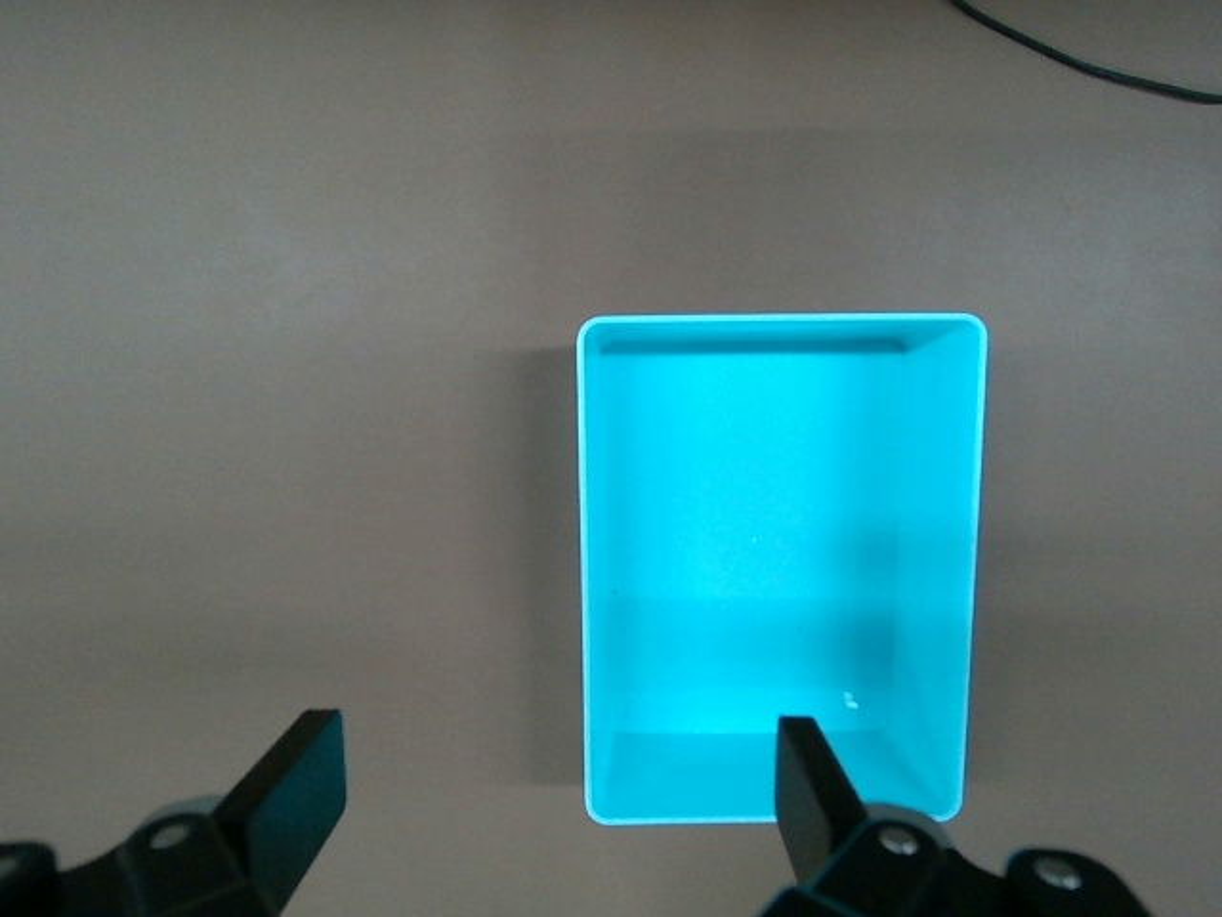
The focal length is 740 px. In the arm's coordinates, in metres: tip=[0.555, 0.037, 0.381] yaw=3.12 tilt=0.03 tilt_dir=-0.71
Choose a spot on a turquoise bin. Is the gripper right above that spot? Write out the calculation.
Turquoise bin: pixel (783, 463)
Spot straight below the gripper: (608, 492)
Offset right in the picture ≈ 0.128 m
Offset up in the picture ≈ 0.021 m
Picture right, in the arm's axes = (cos(yaw), sin(yaw)) = (cos(3.12), sin(3.12)) = (-1.000, 0.022)
Picture up, in the arm's axes = (-sin(yaw), cos(yaw)) = (-0.022, -1.000)
Move = offset right × picture right + offset up × picture up = 0.128 × (-1.000, 0.022) + 0.021 × (-0.022, -1.000) = (-0.128, -0.018) m
Goal = tip + move = (0.555, 0.037) + (-0.128, -0.018) = (0.427, 0.019) m
Distance to move = √((-0.128)² + (-0.018)²) = 0.129 m
Lined up (within 0.02 m)? 0.129 ≥ 0.02, so no
